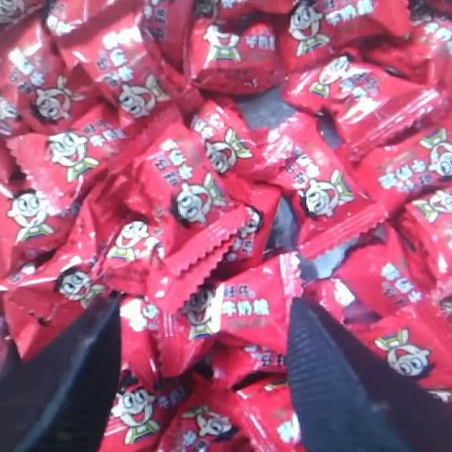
Ignoring sideways offset, the red candy at pixel column 231, row 63 is ahead of the fingertips along the tool axis by 4 cm.
To aim the arm at the red candy at pixel column 231, row 63, jog it 1 cm right and 6 cm up.
